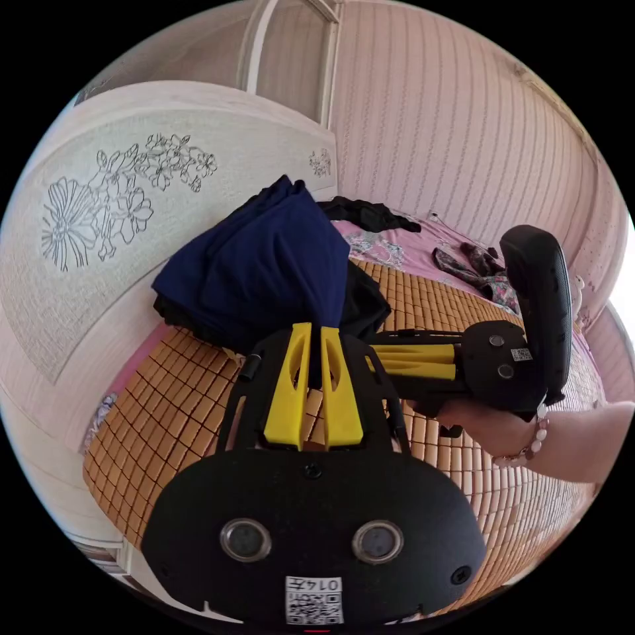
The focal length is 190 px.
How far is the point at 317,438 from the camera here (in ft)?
0.76
